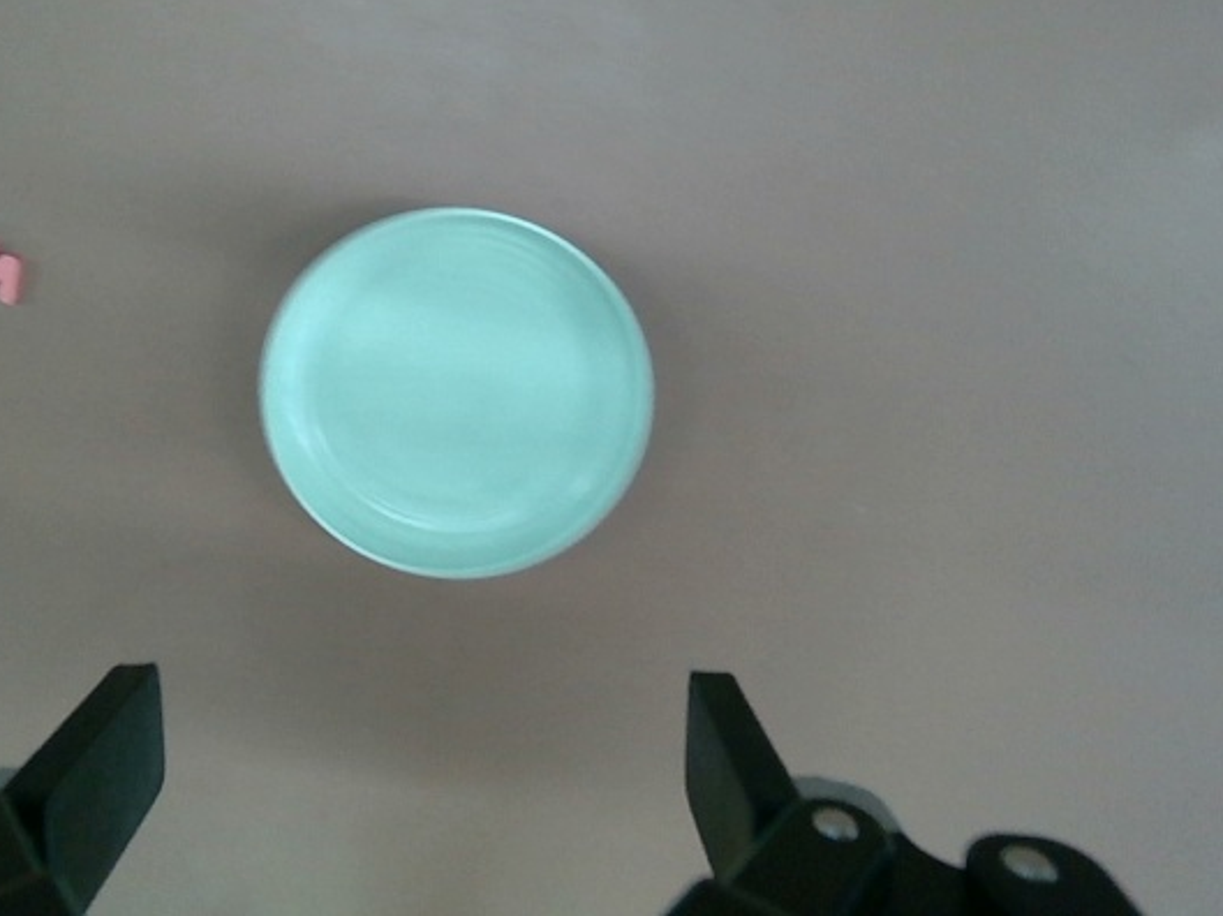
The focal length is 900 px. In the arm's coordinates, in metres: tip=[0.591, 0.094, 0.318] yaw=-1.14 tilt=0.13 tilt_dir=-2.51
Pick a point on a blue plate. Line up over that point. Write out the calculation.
Blue plate: pixel (456, 385)
Where the gripper would land: (448, 332)
Error right in the picture: about 0.003 m
Error up in the picture: about -0.029 m
Picture right, in the arm's axes = (cos(yaw), sin(yaw)) = (cos(-1.14), sin(-1.14)) = (0.418, -0.909)
Picture up, in the arm's axes = (-sin(yaw), cos(yaw)) = (0.909, 0.418)
Move = error right * picture right + error up * picture up = 0.003 * (0.418, -0.909) + (-0.029) * (0.909, 0.418) = (-0.025, -0.015) m
Target = tip + move = (0.591, 0.094) + (-0.025, -0.015) = (0.566, 0.079) m
Length of the move = sqrt((-0.025)^2 + (-0.015)^2) = 0.029 m
Lined up to begin with (within 0.02 m)? 0.029 >= 0.02, so no
